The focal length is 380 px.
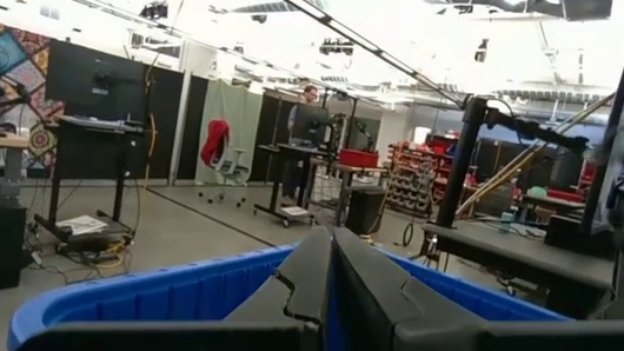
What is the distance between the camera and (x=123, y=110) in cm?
304.6

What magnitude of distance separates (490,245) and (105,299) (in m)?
0.99

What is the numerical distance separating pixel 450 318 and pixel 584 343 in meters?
0.02

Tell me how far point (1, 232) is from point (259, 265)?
7.909 feet

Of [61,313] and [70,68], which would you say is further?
[70,68]

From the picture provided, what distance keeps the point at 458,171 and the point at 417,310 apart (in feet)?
3.60

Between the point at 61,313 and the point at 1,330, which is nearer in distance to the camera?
the point at 61,313

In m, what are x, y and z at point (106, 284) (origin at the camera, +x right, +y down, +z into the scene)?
(-0.162, 0.086, 0.291)

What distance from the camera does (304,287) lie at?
0.07 metres

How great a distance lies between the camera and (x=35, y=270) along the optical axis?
245.6 cm

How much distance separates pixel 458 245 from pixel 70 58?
2.90 meters

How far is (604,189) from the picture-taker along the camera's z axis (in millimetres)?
912

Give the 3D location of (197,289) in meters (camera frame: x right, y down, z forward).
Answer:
(-0.109, 0.107, 0.354)

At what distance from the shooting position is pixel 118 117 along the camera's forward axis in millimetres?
3032

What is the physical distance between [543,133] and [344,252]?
129.3 cm

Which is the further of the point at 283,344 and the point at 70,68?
the point at 70,68

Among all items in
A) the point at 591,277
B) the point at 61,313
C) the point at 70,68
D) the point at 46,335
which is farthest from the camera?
the point at 70,68

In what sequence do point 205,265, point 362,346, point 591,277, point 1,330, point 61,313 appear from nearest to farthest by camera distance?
1. point 362,346
2. point 61,313
3. point 205,265
4. point 591,277
5. point 1,330

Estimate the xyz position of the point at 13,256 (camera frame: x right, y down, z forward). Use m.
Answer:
(-1.774, 0.479, 2.166)

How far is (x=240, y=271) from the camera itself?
401 millimetres

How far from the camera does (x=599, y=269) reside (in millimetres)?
951

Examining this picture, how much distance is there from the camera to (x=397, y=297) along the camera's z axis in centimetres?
6.6

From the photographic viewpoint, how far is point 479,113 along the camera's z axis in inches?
41.30
